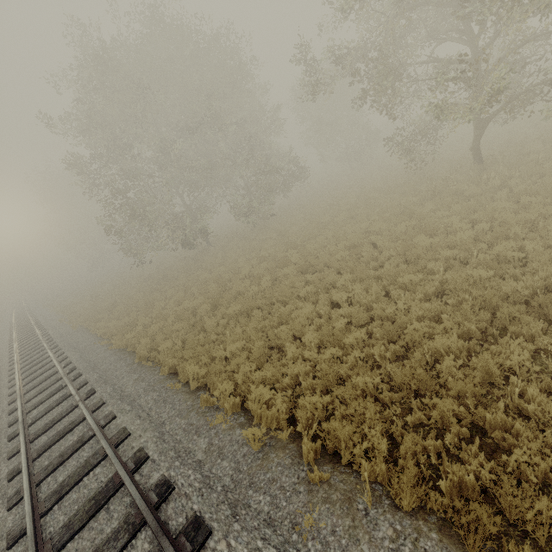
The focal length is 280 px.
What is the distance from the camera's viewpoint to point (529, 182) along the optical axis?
1088cm

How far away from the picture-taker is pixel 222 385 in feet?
22.3

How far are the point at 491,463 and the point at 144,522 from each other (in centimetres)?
529

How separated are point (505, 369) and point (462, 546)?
10.4 feet

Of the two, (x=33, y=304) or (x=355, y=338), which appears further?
(x=33, y=304)

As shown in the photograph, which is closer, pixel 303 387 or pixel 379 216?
pixel 303 387

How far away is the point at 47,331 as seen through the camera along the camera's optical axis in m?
21.2

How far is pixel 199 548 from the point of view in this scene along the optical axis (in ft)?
12.7

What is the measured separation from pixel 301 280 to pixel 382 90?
10131 millimetres

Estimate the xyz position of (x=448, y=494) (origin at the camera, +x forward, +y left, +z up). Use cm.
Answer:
(370, -231, -293)

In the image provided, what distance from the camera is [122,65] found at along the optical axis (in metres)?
17.5

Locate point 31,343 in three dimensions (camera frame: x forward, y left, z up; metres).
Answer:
(19.80, 17.54, -4.86)

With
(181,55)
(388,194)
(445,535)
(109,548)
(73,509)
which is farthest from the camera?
(181,55)

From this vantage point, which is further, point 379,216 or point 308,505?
point 379,216

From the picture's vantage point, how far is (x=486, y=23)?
1177 cm

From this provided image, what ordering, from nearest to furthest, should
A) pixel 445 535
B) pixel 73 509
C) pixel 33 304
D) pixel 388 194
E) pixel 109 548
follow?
pixel 445 535 → pixel 109 548 → pixel 73 509 → pixel 388 194 → pixel 33 304

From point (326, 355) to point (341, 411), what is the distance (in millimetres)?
1651

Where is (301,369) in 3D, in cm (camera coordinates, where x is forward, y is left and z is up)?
(677, -62, -230)

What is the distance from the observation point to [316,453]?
15.3 feet

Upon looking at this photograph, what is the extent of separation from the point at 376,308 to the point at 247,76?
2363 centimetres

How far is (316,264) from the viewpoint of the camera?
12141 millimetres

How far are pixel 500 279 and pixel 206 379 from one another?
858cm
